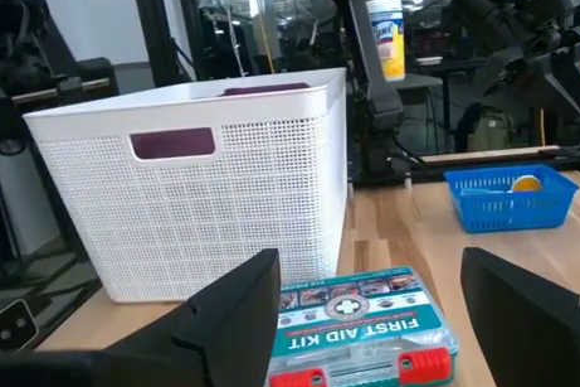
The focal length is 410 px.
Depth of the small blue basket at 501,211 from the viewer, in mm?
527 mm
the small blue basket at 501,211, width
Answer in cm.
14.9 cm
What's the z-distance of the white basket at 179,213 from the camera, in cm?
40.9 cm
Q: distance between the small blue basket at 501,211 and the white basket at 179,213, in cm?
38.6 cm
